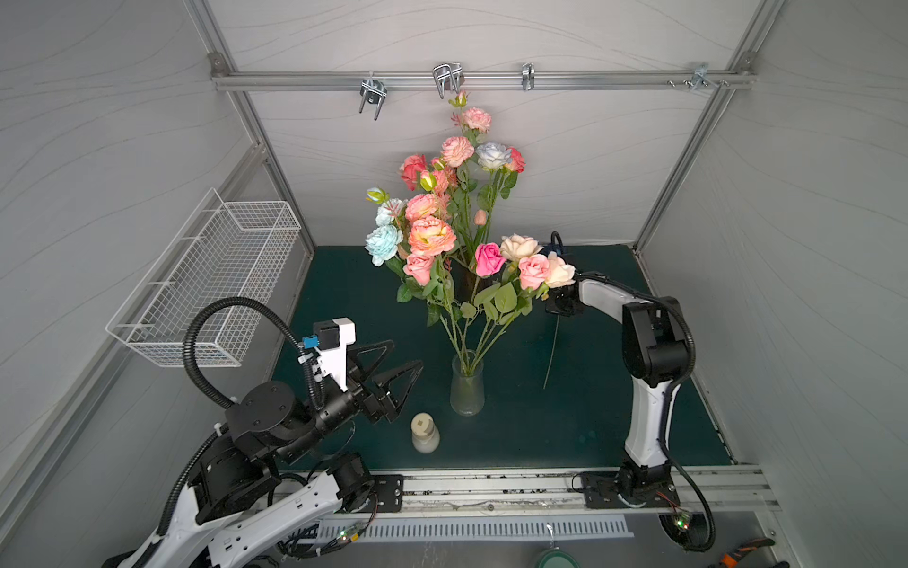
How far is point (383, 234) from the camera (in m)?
0.60
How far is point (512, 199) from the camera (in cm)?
94.8
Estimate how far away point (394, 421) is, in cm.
46.7
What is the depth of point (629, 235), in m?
1.25
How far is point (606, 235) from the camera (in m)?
1.23
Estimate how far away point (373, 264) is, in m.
0.62
